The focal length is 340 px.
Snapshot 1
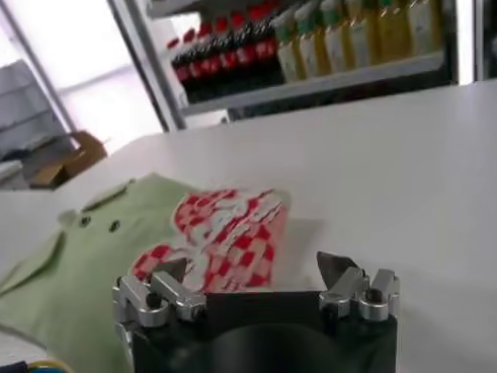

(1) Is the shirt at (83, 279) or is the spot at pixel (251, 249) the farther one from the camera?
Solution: The shirt at (83, 279)
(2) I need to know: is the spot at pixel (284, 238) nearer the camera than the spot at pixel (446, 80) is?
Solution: Yep
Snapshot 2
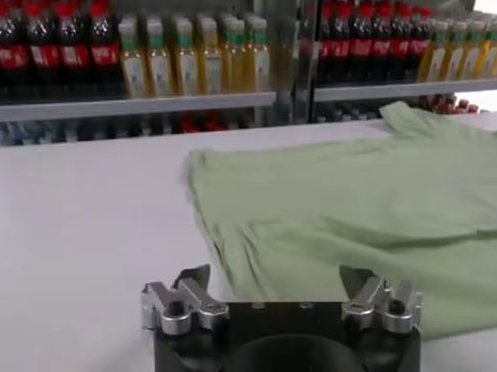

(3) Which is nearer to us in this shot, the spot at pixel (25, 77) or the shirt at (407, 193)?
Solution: The shirt at (407, 193)
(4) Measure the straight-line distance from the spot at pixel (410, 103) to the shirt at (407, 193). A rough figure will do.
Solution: 116 cm
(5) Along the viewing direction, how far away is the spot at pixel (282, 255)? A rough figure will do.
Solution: 30 cm
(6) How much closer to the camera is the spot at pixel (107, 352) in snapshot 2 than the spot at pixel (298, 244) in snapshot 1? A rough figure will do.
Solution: 7 cm
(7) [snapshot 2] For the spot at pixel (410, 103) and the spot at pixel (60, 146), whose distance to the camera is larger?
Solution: The spot at pixel (410, 103)
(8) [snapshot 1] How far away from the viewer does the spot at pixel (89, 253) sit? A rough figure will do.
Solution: 36 cm
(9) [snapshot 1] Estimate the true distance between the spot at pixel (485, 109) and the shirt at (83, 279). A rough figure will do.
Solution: 46 cm
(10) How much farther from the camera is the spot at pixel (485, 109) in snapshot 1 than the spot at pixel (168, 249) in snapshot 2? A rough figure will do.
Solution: 6 cm
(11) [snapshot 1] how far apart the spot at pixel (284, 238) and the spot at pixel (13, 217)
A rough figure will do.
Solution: 55 cm
